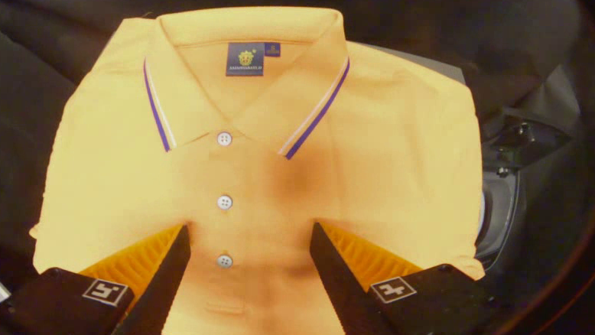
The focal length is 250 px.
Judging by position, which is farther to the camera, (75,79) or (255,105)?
(75,79)

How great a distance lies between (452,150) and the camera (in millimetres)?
158

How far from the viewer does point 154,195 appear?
0.423 feet

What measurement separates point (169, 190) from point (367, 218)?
0.12 m

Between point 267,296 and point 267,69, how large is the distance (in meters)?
0.15

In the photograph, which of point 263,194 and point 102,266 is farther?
point 263,194

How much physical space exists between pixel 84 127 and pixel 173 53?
3.96 inches

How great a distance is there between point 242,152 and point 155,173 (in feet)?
0.18

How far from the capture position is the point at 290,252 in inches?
5.20

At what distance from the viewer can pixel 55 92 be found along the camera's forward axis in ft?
1.62

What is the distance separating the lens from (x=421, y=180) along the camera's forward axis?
151mm

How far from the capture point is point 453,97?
0.537ft

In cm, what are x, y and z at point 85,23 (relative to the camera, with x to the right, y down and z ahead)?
(-60.2, -46.6, 38.1)

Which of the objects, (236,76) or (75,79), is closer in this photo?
(236,76)

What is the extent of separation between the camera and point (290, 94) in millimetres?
134

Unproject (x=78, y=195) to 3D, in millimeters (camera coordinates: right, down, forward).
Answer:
(-156, 32, 126)

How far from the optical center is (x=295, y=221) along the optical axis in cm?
13.5
